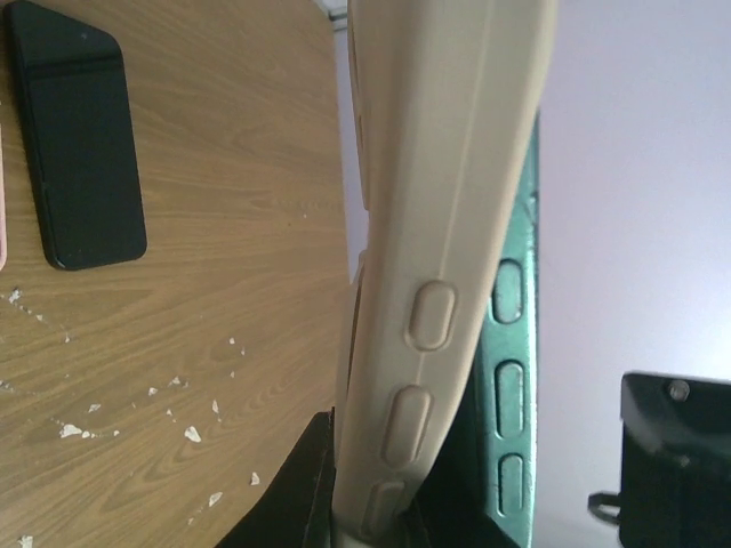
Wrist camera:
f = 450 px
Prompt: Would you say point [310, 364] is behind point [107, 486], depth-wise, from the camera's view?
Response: Yes

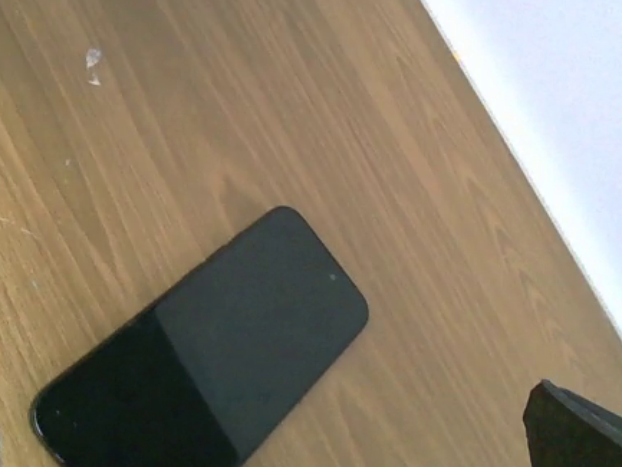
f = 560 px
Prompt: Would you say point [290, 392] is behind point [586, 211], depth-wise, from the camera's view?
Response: No

